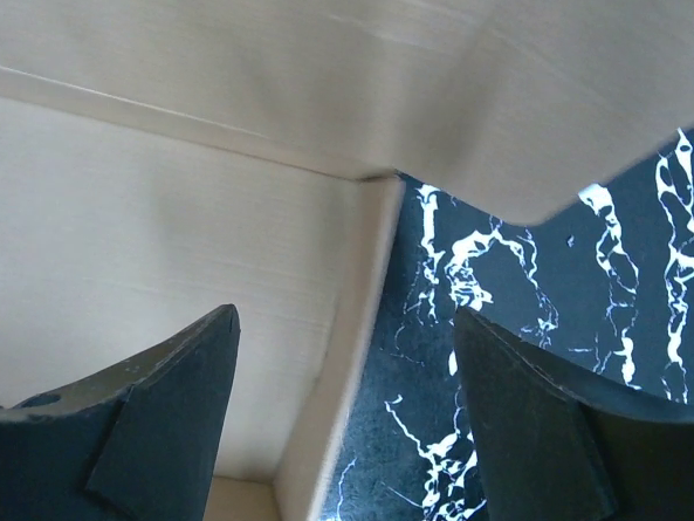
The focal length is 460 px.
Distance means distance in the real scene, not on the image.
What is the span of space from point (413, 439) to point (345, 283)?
105 millimetres

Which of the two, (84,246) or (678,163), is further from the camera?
(678,163)

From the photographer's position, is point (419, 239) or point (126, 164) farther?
point (419, 239)

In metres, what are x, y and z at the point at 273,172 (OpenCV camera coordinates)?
(-0.038, -0.045, 0.238)

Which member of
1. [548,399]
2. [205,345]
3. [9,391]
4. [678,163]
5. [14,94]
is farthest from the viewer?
[678,163]

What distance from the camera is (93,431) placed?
66 millimetres

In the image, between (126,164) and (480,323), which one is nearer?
(480,323)

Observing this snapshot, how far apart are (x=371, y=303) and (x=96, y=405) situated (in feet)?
0.621

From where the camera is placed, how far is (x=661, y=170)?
0.270 m

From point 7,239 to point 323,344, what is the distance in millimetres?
168

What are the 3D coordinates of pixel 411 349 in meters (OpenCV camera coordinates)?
(0.037, 0.051, 0.265)

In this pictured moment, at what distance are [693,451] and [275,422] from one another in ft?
0.775

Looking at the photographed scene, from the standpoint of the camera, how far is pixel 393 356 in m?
0.264

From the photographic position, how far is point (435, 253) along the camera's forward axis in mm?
258

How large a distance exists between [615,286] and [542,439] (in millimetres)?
234

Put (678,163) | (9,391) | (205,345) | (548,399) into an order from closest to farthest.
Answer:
(548,399) < (205,345) < (9,391) < (678,163)

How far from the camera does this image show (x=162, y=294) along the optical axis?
23.9cm

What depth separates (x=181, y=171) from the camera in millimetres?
232

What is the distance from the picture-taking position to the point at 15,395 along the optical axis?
236 millimetres

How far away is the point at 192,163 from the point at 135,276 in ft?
0.215

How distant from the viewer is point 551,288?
271mm

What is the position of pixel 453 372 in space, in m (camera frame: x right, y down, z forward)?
(0.063, 0.066, 0.271)

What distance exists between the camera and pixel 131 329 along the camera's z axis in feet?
0.786
